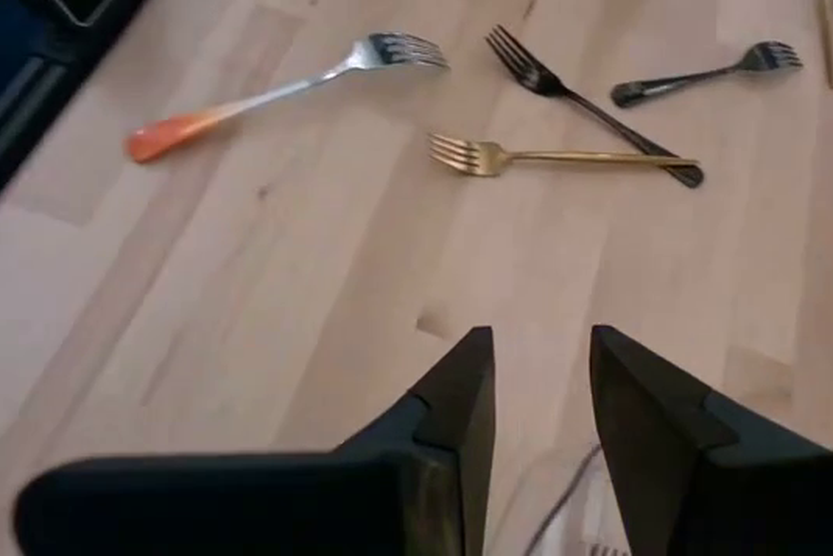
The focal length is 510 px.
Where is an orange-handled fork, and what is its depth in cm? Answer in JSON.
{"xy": [383, 50], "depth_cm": 31.2}
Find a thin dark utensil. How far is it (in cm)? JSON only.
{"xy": [769, 56], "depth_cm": 38.4}
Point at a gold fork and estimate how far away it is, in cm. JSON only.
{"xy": [477, 158], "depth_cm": 32.4}
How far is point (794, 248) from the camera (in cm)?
34.9
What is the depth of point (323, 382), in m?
0.270
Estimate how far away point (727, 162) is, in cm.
36.2
